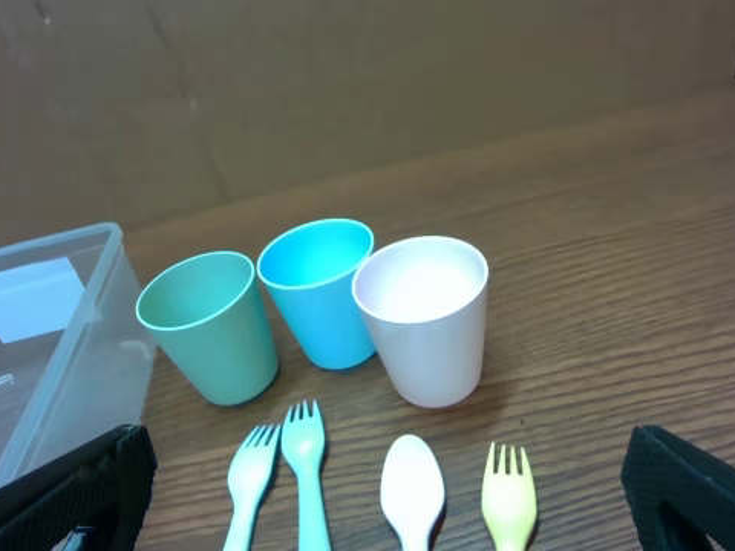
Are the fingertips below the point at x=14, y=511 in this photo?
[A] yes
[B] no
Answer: [B] no
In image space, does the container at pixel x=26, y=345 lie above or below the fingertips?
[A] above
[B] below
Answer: [A] above
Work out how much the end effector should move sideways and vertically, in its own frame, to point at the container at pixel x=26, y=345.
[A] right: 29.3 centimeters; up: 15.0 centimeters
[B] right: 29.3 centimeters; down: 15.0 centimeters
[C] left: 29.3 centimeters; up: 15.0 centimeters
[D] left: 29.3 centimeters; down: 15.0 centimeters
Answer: [D] left: 29.3 centimeters; down: 15.0 centimeters
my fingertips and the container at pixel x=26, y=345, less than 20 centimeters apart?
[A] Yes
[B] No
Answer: [B] No
